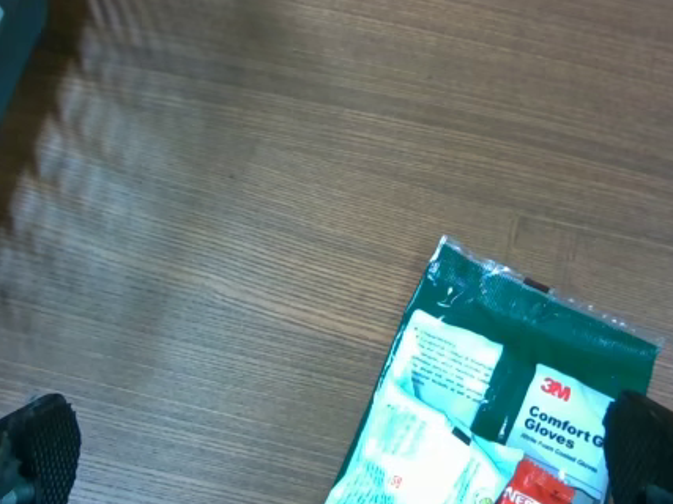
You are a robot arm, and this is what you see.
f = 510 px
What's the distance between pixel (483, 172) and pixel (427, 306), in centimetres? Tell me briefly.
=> Best guess: 9.2 cm.
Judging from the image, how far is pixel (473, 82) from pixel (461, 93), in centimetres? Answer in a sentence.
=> It's about 1.2 cm.
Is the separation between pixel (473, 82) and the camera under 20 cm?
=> No
